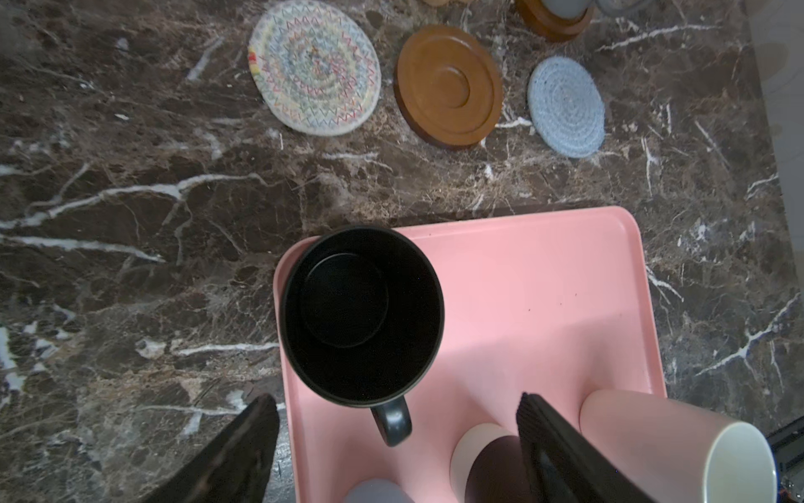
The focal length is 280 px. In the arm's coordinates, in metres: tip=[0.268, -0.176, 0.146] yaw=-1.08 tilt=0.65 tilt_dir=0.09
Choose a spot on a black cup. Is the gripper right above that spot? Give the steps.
Black cup: pixel (361, 315)
Spot straight below the gripper: (348, 346)
Gap right in the picture: about 0.010 m
Gap up in the picture: about 0.022 m
Picture right, in the arm's axes = (cos(yaw), sin(yaw)) = (cos(-1.08), sin(-1.08)) = (0.471, -0.882)
Picture up, in the arm's axes = (-sin(yaw), cos(yaw)) = (0.882, 0.471)
Move = gap right * picture right + gap up * picture up = 0.010 * (0.471, -0.882) + 0.022 * (0.882, 0.471) = (0.024, 0.002) m
New position = tip + move = (0.268, -0.176) + (0.024, 0.002) = (0.292, -0.174) m
Length of the move = sqrt(0.024^2 + 0.002^2) = 0.024 m
Lined up (within 0.02 m)? 0.024 >= 0.02, so no
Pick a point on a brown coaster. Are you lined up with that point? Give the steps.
Brown coaster: pixel (448, 82)
Spot straight below the gripper: (348, 346)
Gap right in the picture: about 0.091 m
Gap up in the picture: about 0.222 m
Picture right, in the arm's axes = (cos(yaw), sin(yaw)) = (cos(-1.08), sin(-1.08)) = (0.471, -0.882)
Picture up, in the arm's axes = (-sin(yaw), cos(yaw)) = (0.882, 0.471)
Move = gap right * picture right + gap up * picture up = 0.091 * (0.471, -0.882) + 0.222 * (0.882, 0.471) = (0.239, 0.024) m
New position = tip + move = (0.268, -0.176) + (0.239, 0.024) = (0.507, -0.152) m
Length of the move = sqrt(0.239^2 + 0.024^2) = 0.240 m
Lined up (within 0.02 m)? 0.240 >= 0.02, so no
